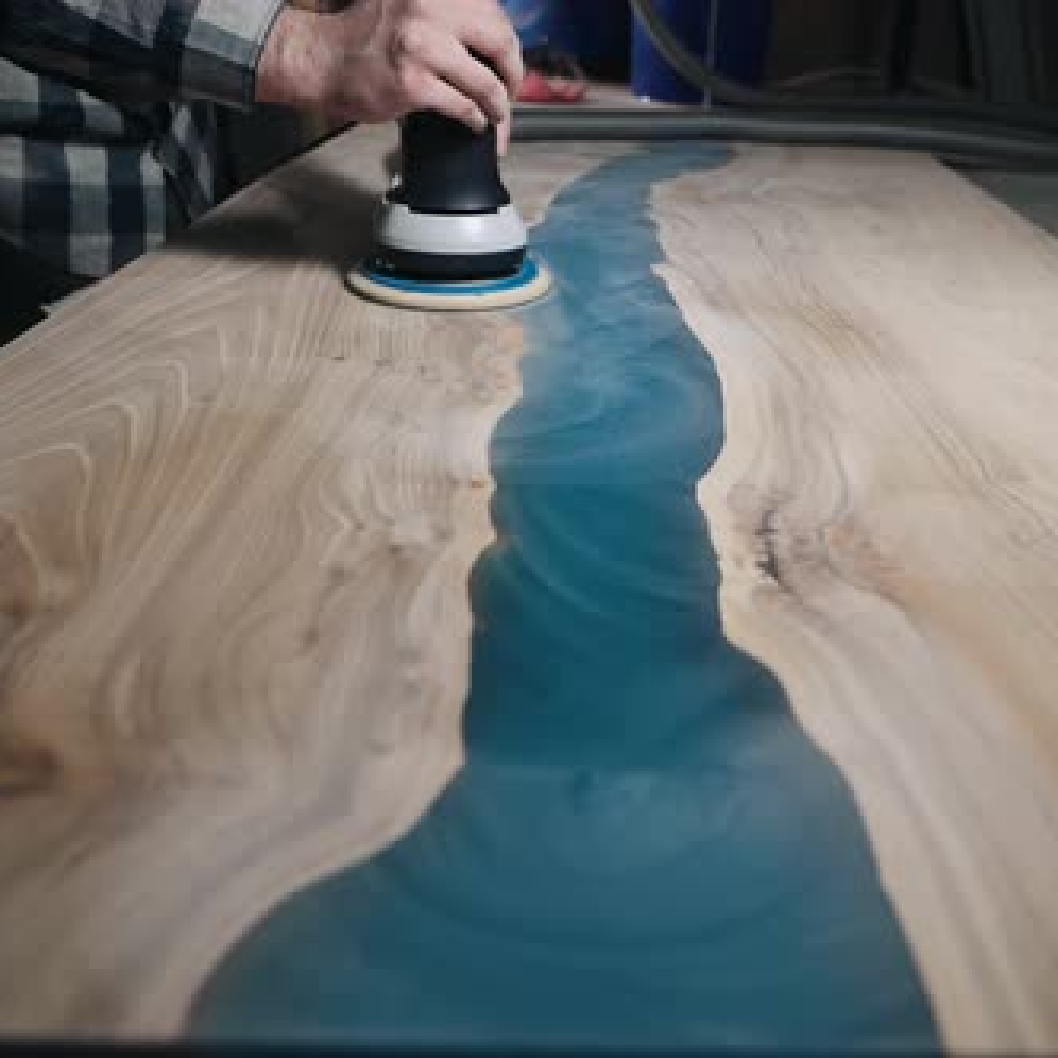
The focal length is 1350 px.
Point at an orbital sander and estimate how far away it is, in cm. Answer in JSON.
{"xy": [447, 227], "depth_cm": 98.9}
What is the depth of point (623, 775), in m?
0.55
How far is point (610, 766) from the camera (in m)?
0.55
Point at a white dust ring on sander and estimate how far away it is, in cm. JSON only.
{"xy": [454, 291], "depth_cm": 99.6}
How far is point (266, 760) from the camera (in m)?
0.54
